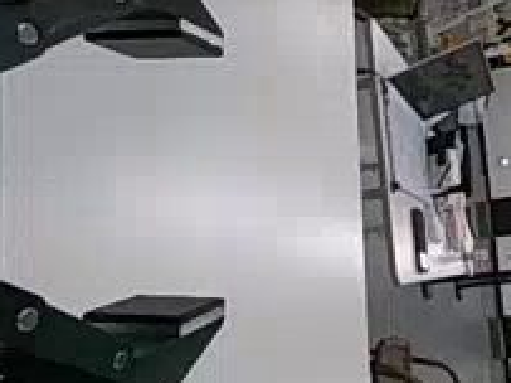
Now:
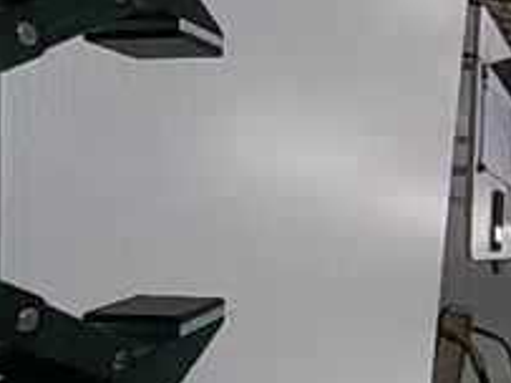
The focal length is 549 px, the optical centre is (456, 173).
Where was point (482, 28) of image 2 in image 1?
[374, 42]
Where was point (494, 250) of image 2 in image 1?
[421, 272]
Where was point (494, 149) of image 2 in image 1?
[406, 167]
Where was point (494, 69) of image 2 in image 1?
[393, 83]
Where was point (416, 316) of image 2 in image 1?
[343, 353]
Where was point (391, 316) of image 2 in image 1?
[313, 358]
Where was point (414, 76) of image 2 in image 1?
[302, 82]
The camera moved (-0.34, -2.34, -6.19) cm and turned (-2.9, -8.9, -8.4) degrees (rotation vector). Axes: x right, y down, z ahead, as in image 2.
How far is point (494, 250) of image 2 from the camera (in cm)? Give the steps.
Same point in image 1: (421, 272)
Lens distortion: small
Without the rotation = (421, 272) rotated by (2.9, 8.9, 8.4) degrees = (494, 244)
Parallax in y = 244 - 250 = -6 px, too small to triangulate
Estimated depth ≈ 140.6 cm
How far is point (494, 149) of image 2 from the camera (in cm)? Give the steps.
Same point in image 1: (406, 167)
Lens distortion: small
Without the rotation = (406, 167) rotated by (2.9, 8.9, 8.4) degrees = (495, 138)
Parallax in y = 138 - 149 = -11 px
Pixels from centre = 138 - 173 = -35 px
Depth = (focal length × move down - pixels from centre × move ahead) / parallax = (549 × (-2.34) - (-35) × (-6.19)) / (-11) = (-1284.66 - 216.65) / (-11) = -1501.31 / (-11) = 136.5 cm
